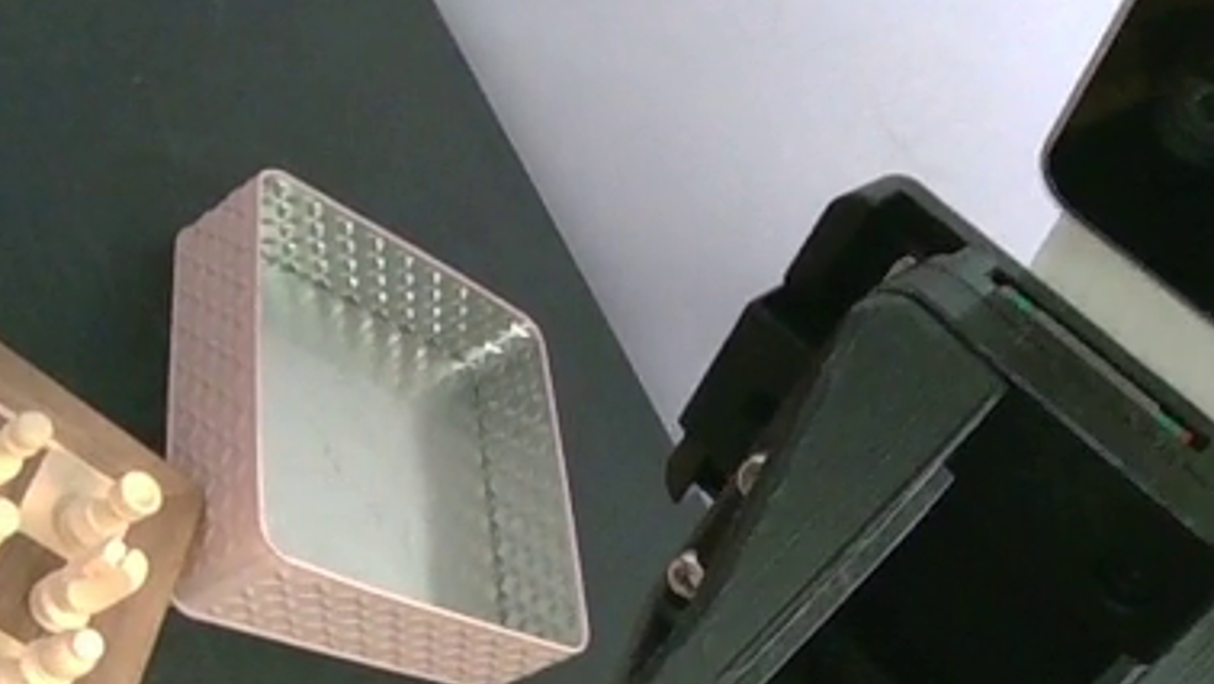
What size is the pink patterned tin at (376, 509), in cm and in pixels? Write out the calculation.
Physical span ≈ 18.6 cm
Opposite edges: (358, 217), (386, 669)
Span in the image = √((386 − 358)² + (669 − 217)²) = 453 px
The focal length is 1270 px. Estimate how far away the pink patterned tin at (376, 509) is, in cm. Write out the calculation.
Depth = focal length × physical span / span in the image = 1270 × 18.6 / 453 = 52.1 cm
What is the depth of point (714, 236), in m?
0.80
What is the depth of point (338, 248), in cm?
53.7
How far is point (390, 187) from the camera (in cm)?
65.2
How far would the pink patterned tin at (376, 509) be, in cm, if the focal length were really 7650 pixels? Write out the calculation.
Depth = focal length × physical span / span in the image = 7650 × 18.6 / 453 = 314.1 cm
